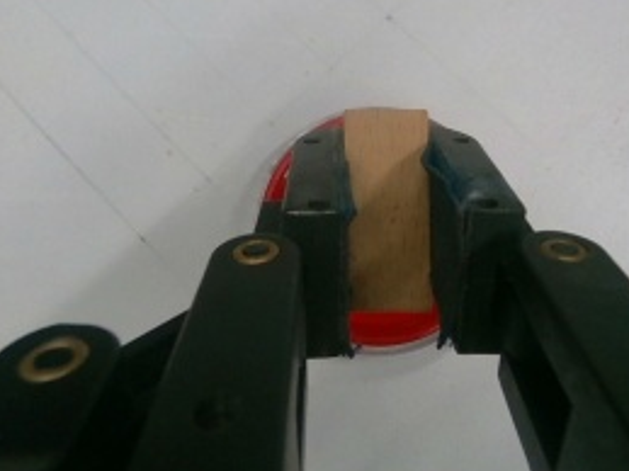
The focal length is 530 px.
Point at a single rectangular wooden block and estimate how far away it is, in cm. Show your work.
Position in the image: (387, 212)
Edges: (385, 109), (388, 309)
Size in the image = sqrt((388 - 385)^2 + (309 - 109)^2) = 200 px
Real size ≈ 3.9 cm
Distance from the camera = focal length * real size / size in the image = 530 * 3.9 / 200 = 10.3 cm
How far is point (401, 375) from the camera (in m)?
0.17
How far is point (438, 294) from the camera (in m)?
0.10
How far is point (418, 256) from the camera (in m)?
0.10
